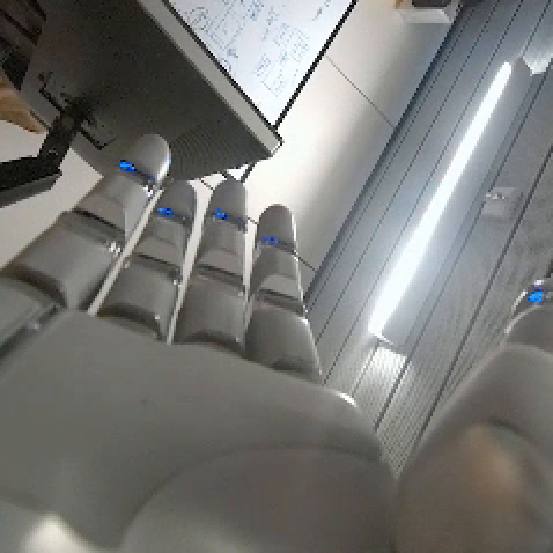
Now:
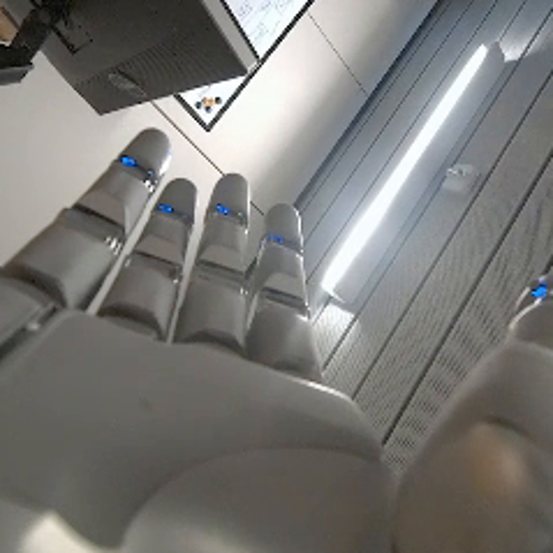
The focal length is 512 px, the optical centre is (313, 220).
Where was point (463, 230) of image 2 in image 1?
[511, 255]
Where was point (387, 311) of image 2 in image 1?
[440, 351]
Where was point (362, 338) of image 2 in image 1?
[417, 383]
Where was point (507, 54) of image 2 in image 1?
[533, 67]
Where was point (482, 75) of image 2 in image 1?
[510, 92]
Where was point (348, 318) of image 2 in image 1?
[400, 360]
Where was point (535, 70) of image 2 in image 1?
out of view
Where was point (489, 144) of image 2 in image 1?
[526, 162]
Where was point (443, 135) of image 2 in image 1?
[476, 159]
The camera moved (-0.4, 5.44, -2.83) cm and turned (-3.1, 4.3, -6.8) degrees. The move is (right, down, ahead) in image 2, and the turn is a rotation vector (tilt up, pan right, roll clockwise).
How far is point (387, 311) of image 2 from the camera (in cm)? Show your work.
In image 1: (440, 351)
Lens distortion: small, but non-square pixels can throw off triangulation
Depth ≈ 185.2 cm
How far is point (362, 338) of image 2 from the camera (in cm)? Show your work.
In image 1: (417, 383)
Lens distortion: small, but non-square pixels can throw off triangulation
Depth ≈ 184.3 cm
